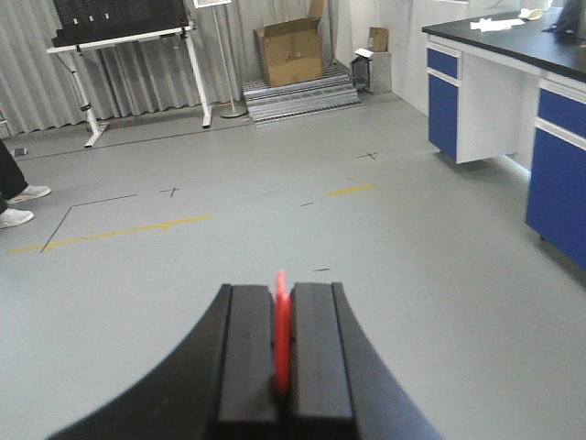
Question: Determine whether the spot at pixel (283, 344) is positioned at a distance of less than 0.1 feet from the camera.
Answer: nope

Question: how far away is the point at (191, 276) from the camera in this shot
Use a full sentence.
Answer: The point at (191, 276) sits 6.4 feet from the camera.

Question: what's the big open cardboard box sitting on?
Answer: a stack of metal strips or panels

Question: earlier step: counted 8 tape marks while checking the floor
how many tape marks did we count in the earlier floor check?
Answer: 8 tape marks

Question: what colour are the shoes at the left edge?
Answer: white

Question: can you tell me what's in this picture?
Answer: a lab-like room with a pale grey floor marked with tape, blue and white cabinets on the right, a cardboard box and a white-legged table by a grey curtain at the back, someone's white shoes at the left, and dark gripper fingers with a thin red thing between them in front.

